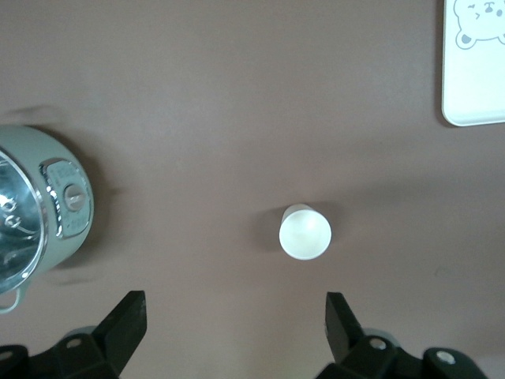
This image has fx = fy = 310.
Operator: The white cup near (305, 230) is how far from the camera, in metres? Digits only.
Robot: 0.455
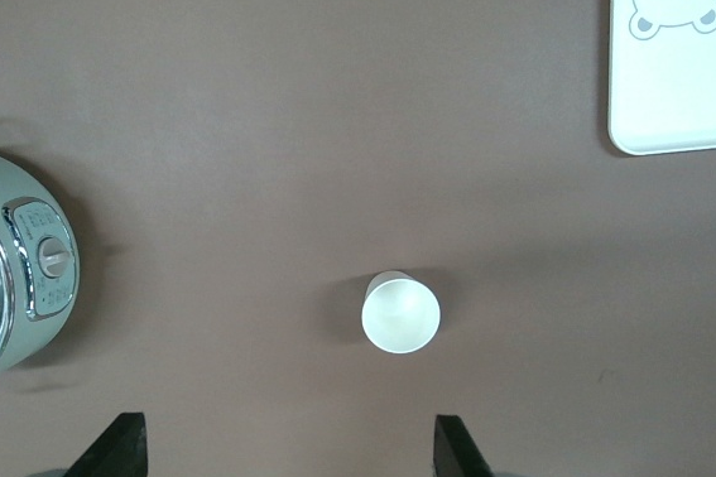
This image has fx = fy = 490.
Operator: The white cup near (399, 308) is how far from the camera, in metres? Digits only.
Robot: 0.485
